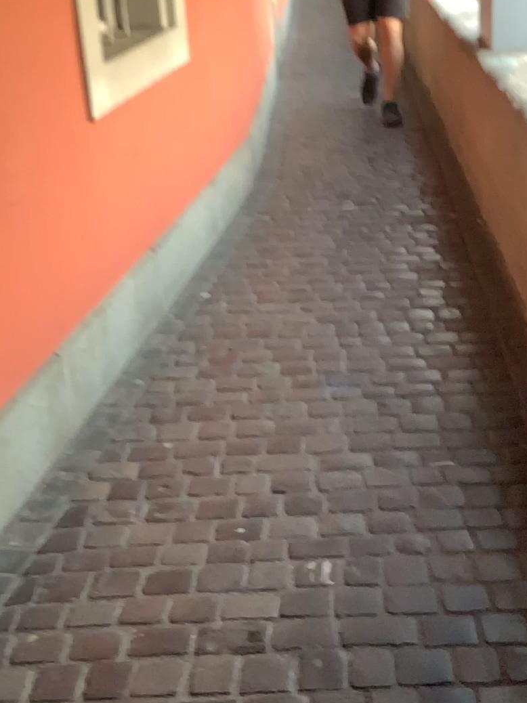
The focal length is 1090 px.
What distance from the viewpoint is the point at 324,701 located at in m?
1.93

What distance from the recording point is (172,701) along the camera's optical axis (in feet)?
6.45

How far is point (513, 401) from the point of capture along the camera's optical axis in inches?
114

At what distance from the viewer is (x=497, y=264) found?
12.6 feet

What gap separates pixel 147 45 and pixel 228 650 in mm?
2131

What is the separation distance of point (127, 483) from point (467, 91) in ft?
8.14

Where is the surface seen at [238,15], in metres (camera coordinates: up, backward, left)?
(1.46, -4.67, 0.11)

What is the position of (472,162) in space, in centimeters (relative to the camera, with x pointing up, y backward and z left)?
(75, -428, -83)

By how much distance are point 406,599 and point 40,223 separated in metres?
1.28

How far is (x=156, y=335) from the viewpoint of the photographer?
137 inches

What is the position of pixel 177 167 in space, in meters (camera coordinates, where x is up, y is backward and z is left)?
(0.65, -3.86, 0.31)

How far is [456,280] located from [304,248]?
0.66 metres

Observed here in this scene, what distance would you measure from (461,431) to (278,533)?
0.62 metres

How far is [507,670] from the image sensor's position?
6.43ft

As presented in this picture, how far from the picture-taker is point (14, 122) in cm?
254

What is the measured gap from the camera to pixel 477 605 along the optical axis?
2137 mm

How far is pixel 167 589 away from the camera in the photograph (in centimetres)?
227
